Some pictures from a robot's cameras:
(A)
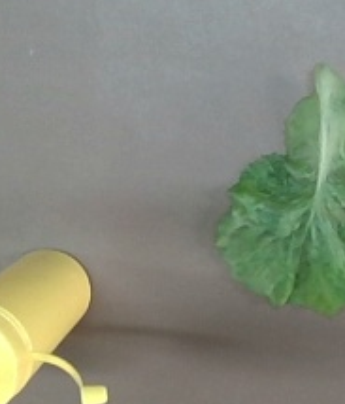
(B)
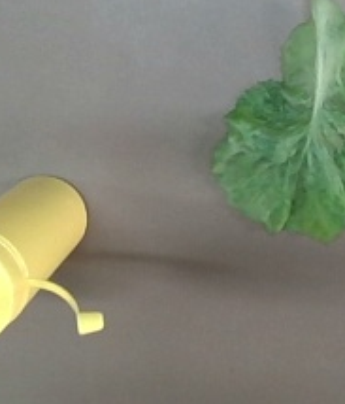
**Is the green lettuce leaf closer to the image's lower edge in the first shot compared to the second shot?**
yes

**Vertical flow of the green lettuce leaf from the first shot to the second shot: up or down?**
up

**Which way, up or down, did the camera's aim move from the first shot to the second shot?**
down

